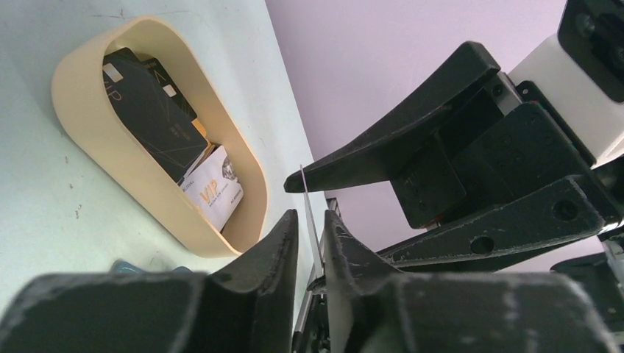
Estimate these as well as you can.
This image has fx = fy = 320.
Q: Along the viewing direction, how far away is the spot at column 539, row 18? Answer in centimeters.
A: About 54.0 cm
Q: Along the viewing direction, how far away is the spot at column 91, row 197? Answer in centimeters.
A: About 18.8 cm
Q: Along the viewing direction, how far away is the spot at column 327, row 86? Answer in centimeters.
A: About 65.8 cm
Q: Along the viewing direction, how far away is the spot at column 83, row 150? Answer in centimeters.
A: About 18.8 cm
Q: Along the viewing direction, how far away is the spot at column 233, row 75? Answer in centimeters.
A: About 38.6 cm
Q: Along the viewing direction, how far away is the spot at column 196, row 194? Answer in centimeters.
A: About 24.6 cm
